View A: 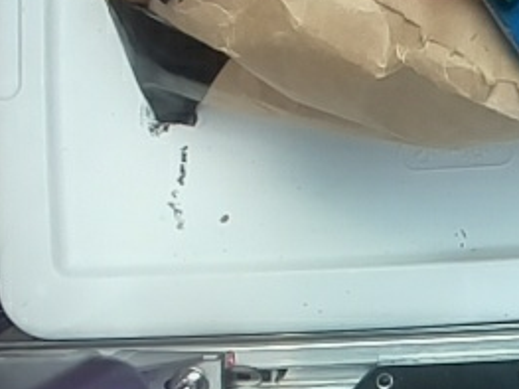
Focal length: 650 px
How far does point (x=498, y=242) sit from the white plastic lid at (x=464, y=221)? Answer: 0.017 m
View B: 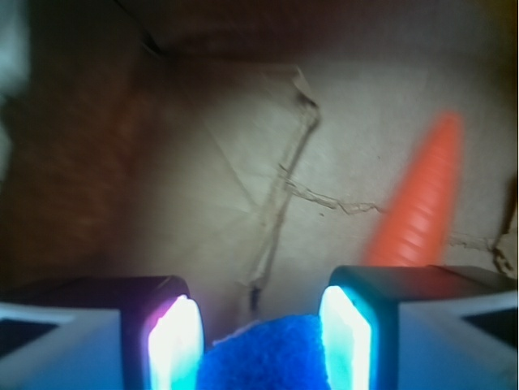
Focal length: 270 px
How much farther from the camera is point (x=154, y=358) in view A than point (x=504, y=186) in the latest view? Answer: 0.181 m
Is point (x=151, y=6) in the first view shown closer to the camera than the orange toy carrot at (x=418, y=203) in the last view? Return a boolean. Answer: false
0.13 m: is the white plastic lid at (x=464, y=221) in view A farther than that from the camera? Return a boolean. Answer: true
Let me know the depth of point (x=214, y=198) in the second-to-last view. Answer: 0.291 m
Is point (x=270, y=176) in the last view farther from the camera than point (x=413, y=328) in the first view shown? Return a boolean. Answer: false
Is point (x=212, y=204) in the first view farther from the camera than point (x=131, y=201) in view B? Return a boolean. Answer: true
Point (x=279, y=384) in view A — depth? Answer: 0.284 m
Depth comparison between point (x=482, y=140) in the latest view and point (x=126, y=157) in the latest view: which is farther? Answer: point (x=126, y=157) in the latest view
